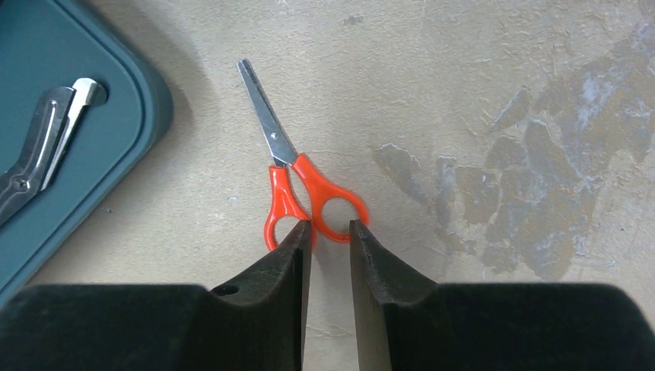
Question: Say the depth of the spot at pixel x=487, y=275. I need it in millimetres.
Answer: about 167 mm

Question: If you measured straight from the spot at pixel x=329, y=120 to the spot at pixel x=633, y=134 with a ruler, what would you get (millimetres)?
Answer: about 137 mm

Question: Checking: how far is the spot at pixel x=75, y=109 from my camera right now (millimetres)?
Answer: about 133 mm

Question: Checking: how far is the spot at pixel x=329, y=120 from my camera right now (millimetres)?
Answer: about 143 mm

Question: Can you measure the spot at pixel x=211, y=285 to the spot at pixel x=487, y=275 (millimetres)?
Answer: about 137 mm

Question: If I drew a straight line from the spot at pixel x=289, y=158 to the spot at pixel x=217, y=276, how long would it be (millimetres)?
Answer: about 68 mm

